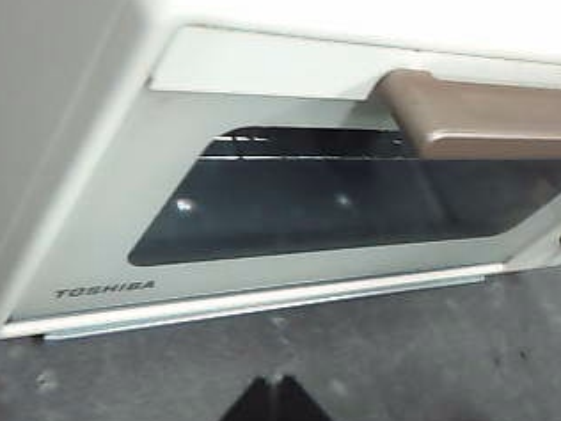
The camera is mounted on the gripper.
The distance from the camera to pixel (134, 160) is 24 centimetres.
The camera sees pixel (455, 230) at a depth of 41 centimetres.
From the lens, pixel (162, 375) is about 37 centimetres away.
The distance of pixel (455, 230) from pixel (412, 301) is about 8 centimetres.
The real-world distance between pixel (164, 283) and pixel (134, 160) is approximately 10 centimetres.
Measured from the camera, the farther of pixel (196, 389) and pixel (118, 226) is pixel (196, 389).
